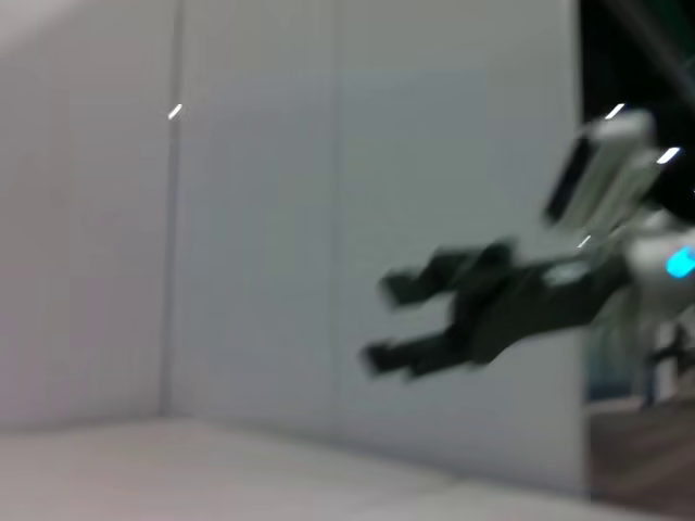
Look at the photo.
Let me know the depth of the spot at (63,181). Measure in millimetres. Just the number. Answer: 1031
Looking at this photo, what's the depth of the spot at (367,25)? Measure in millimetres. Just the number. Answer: 968
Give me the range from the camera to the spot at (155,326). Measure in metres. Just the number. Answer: 1.150
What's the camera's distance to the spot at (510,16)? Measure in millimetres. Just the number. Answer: 833
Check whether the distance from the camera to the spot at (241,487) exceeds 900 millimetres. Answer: No
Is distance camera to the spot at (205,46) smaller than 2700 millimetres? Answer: Yes
